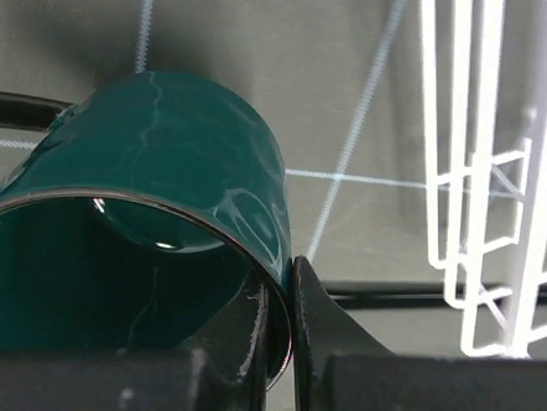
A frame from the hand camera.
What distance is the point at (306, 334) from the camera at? 0.09 m
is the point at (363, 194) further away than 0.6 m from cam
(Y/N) N
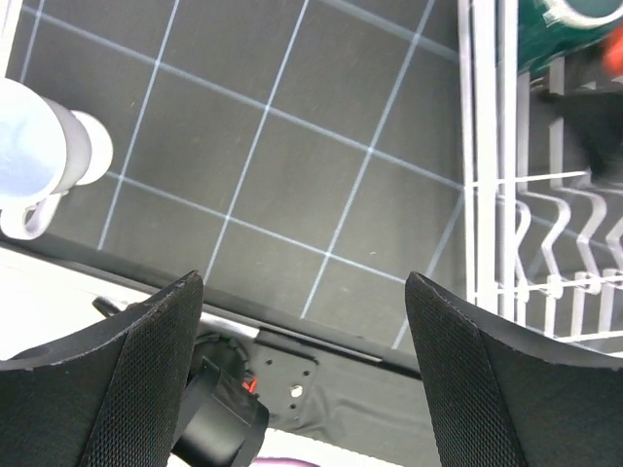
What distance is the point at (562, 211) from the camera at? 0.39 m
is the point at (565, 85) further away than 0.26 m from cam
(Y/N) Y
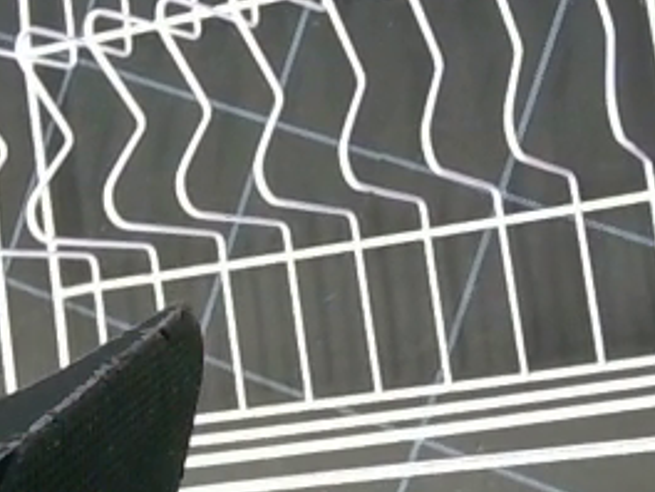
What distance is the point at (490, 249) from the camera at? 0.40 m
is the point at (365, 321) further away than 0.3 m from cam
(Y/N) Y
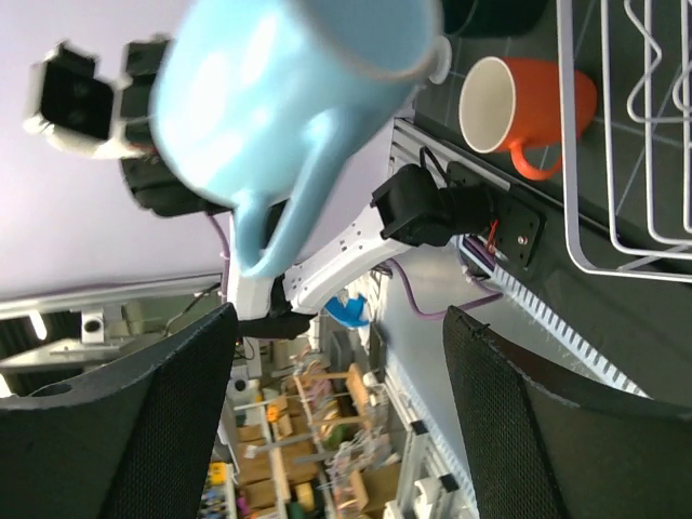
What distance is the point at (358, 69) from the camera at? 0.12 m
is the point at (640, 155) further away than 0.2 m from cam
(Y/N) Y
